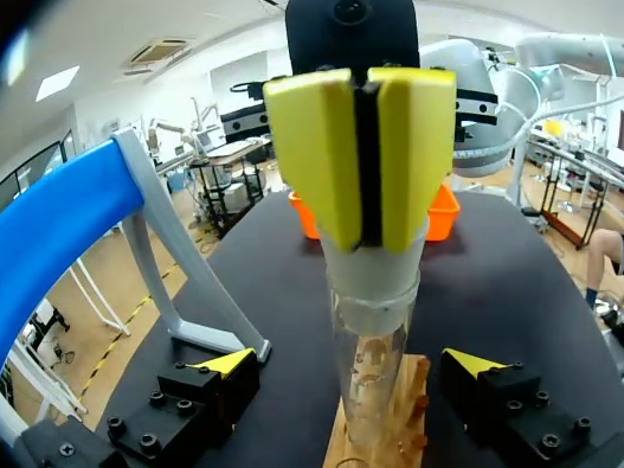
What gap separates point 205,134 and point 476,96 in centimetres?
229.2

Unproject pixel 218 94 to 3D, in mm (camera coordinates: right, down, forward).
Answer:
(-2352, -3396, 5123)

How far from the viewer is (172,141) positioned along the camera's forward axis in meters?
4.230

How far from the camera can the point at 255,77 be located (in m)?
4.762

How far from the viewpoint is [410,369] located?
0.204 metres

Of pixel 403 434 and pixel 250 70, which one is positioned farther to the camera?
pixel 250 70

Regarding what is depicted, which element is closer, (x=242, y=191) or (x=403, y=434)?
(x=403, y=434)

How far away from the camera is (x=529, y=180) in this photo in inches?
105.33

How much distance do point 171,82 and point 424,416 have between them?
20.309 ft

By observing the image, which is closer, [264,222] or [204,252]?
[264,222]

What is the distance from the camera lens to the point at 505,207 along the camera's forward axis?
48.4cm

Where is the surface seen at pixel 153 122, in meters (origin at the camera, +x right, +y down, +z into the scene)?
(-1.646, -1.161, 2.009)

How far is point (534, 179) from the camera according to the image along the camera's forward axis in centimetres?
271.6

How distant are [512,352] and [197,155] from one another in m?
2.992

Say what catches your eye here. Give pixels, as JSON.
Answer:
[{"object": "white stopper", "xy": [366, 281]}, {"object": "clear tube", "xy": [364, 379]}]

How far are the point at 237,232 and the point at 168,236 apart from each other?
36.6 centimetres

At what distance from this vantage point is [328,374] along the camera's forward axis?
23.3 centimetres

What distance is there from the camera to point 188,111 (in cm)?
477.5
